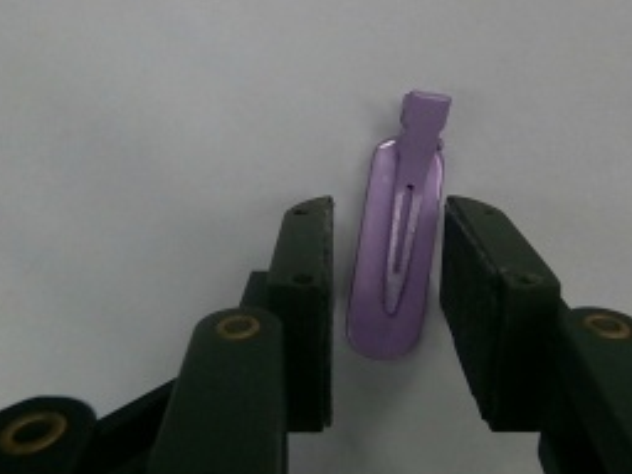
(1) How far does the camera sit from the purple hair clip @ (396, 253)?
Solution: about 10.4 centimeters
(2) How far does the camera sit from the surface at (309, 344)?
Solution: about 7.3 centimeters
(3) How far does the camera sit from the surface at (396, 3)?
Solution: about 11.2 centimeters
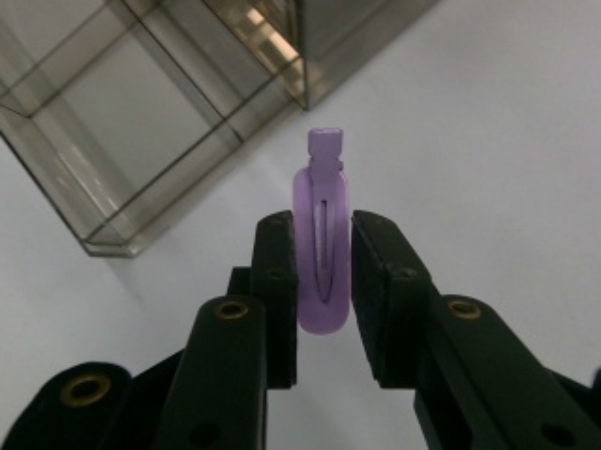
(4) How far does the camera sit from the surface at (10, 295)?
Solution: about 16.4 centimeters
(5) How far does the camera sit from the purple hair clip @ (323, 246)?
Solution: about 9.4 centimeters
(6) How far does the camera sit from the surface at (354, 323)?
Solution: about 15.7 centimeters
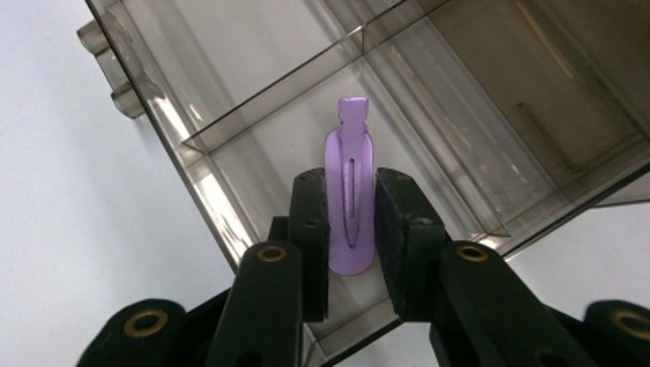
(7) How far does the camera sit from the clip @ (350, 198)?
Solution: about 9.3 centimeters
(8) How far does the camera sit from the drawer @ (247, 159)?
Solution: about 12.0 centimeters
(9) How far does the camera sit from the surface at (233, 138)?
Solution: about 12.1 centimeters
